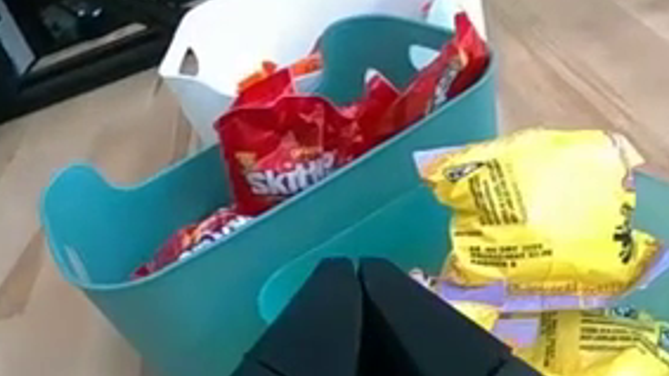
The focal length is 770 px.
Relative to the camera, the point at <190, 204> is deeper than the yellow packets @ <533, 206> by 17.1 cm.
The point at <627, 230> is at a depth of 24.6 cm.
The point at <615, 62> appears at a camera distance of 45.5 cm.
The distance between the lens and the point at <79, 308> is 42.2 cm.
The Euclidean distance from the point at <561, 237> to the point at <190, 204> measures 22.9 cm.
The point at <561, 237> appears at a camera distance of 24.2 cm.
